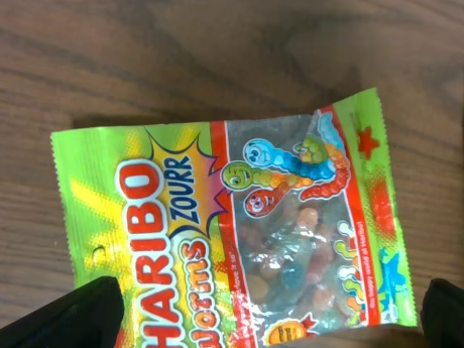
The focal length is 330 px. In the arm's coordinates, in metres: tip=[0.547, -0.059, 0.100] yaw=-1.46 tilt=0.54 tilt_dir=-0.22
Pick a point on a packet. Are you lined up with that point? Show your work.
Packet: pixel (232, 214)
Going straight down, the gripper lands at: (237, 249)
Gap right in the picture ≈ -0.003 m
Gap up in the picture ≈ 0.018 m
Picture right, in the arm's axes = (cos(yaw), sin(yaw)) = (cos(-1.46), sin(-1.46)) = (0.111, -0.994)
Picture up, in the arm's axes = (-sin(yaw), cos(yaw)) = (0.994, 0.111)
Move = gap right · picture right + gap up · picture up = -0.003 · (0.111, -0.994) + 0.018 · (0.994, 0.111) = (0.018, 0.005) m
Target = tip + move = (0.547, -0.059) + (0.018, 0.005) = (0.565, -0.054) m
Length of the move = √(0.018² + 0.005²) = 0.019 m
Lined up (within 0.02 m)? 0.019 < 0.02, so yes
